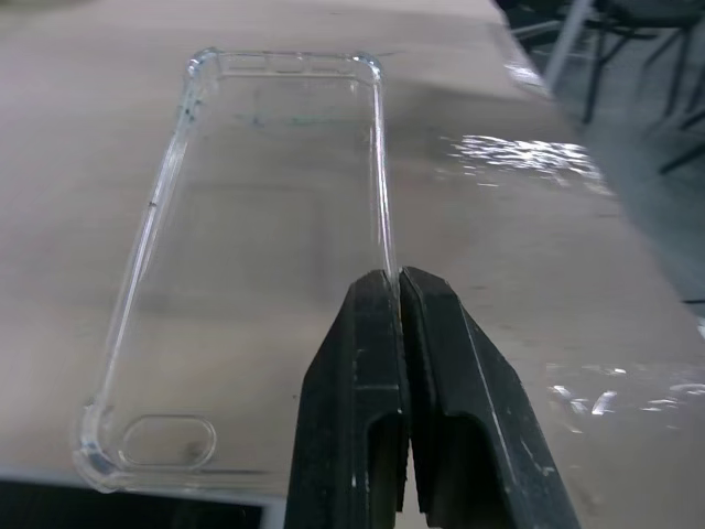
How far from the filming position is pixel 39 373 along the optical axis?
126 millimetres

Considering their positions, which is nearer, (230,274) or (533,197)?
(230,274)

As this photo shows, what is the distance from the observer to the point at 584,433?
129mm

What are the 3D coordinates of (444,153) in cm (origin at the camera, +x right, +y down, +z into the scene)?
(4.8, -5.8, 22.5)

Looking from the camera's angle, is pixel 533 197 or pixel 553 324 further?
pixel 533 197

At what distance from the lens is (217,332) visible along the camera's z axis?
14.1cm

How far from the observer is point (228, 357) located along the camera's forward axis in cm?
13.5

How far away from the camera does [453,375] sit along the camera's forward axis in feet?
0.208

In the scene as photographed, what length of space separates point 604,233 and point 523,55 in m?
0.201

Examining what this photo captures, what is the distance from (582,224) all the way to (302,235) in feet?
0.416

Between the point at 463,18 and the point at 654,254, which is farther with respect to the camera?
the point at 463,18

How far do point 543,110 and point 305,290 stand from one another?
0.677 feet

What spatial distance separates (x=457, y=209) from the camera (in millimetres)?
195

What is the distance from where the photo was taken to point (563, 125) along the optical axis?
259 millimetres

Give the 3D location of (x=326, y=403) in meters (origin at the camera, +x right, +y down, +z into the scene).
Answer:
(-0.004, 0.020, 0.061)

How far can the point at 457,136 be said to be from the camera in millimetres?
238

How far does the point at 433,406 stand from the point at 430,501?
17 mm

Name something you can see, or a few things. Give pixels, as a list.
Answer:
- clear plastic phone case [264, 252]
